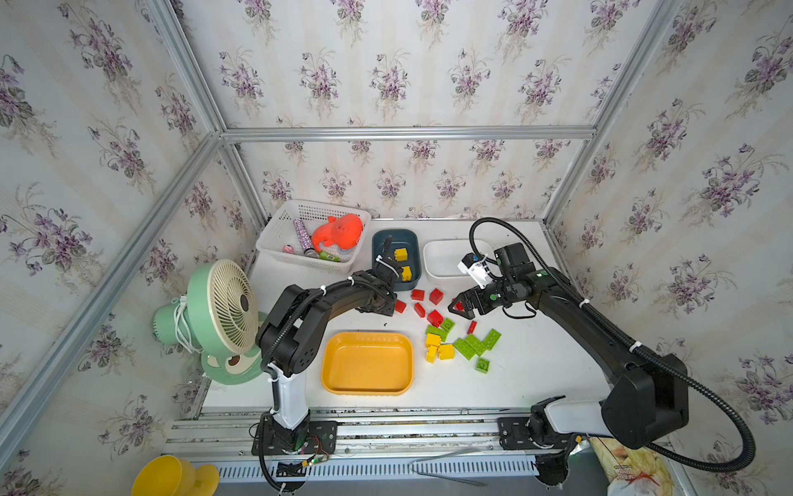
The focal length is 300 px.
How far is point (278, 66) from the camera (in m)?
0.89
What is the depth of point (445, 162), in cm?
112.6
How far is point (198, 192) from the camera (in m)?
0.89
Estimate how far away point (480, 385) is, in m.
0.84
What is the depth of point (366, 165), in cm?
112.5
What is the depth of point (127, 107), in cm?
65.1
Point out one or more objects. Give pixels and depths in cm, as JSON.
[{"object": "red lego brick", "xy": [435, 296], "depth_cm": 97.7}, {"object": "yellow lego brick", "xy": [401, 253], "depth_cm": 109.6}, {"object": "red lego brick", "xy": [435, 318], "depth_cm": 93.8}, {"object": "red flat lego brick", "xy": [418, 308], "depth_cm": 96.2}, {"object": "green lego plate", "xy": [442, 333], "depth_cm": 92.0}, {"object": "yellow plastic tray", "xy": [375, 362], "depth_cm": 87.3}]
